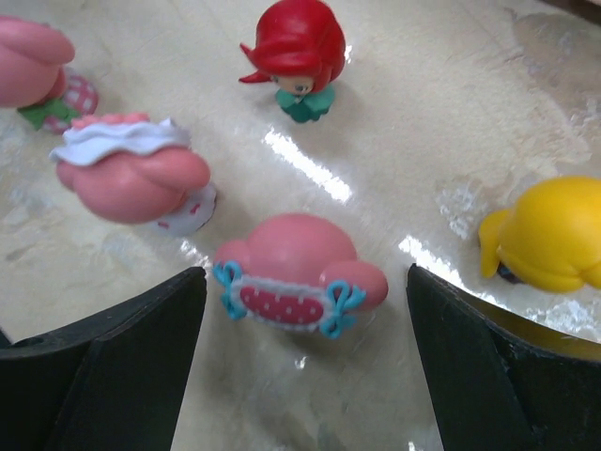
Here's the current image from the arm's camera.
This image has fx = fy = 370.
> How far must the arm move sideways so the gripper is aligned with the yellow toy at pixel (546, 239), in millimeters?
68 millimeters right
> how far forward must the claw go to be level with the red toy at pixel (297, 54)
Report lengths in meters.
0.045 meters
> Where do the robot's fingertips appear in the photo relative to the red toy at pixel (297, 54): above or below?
below
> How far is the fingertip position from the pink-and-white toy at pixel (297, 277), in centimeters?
4.3 centimeters
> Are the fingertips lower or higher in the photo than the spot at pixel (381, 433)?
higher
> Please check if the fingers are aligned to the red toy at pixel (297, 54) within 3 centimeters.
no
